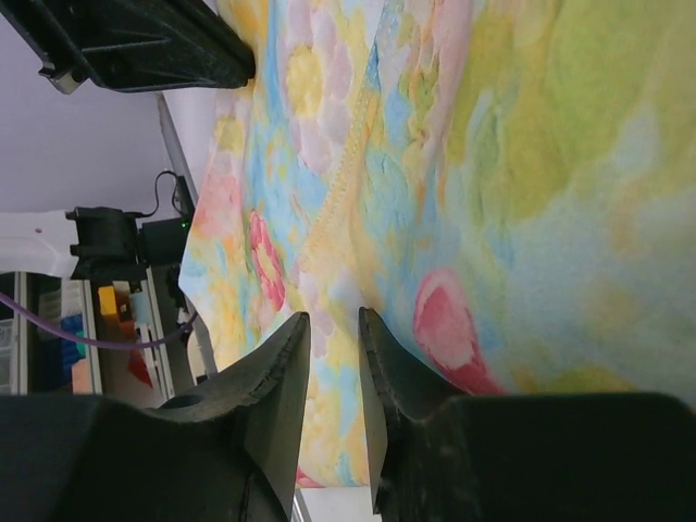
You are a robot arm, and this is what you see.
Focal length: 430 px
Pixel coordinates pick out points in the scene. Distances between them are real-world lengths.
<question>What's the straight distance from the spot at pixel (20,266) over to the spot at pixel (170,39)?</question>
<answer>42cm</answer>
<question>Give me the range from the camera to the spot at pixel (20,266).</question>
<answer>48cm</answer>
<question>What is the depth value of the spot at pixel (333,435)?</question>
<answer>16cm</answer>
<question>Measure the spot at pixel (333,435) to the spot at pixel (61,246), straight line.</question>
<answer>46cm</answer>
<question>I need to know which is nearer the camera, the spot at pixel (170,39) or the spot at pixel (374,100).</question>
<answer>the spot at pixel (374,100)</answer>
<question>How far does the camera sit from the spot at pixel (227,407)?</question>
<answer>7cm</answer>
